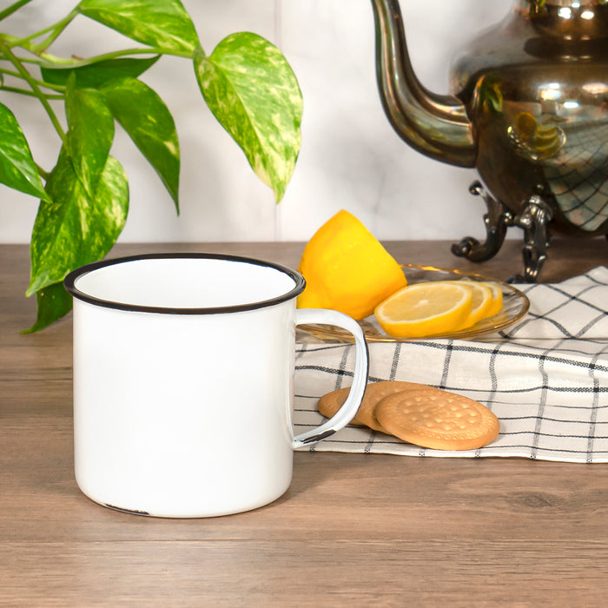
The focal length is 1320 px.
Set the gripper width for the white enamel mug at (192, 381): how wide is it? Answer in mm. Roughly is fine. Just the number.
97
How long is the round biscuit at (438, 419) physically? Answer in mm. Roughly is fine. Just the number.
52
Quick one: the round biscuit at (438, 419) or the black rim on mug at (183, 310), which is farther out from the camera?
round biscuit
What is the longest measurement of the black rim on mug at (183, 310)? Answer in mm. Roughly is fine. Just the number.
89
